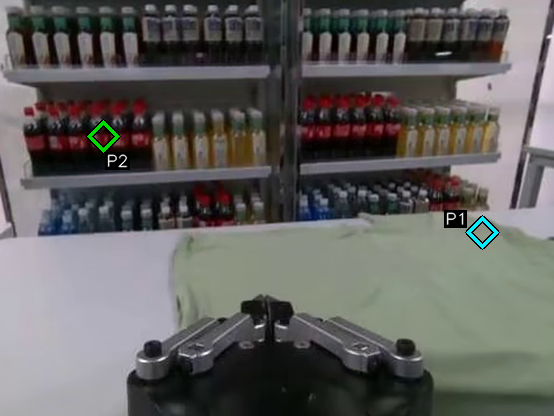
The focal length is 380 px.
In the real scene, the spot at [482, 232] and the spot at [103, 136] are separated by 1178 millimetres, point to point.
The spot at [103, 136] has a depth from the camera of 1294 millimetres.
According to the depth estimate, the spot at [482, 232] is 631 millimetres from the camera.
